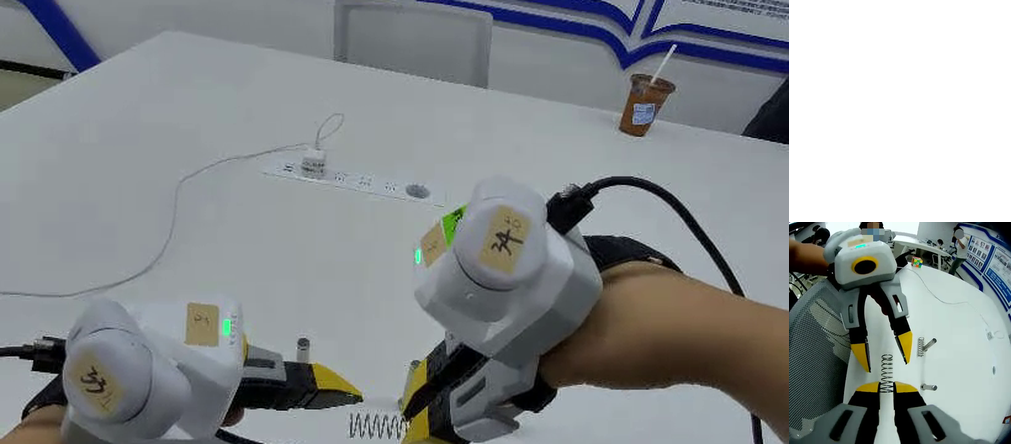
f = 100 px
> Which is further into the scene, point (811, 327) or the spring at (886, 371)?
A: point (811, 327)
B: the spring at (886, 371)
B
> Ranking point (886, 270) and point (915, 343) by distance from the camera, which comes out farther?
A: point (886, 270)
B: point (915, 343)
B
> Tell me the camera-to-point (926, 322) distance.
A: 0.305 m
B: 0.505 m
A
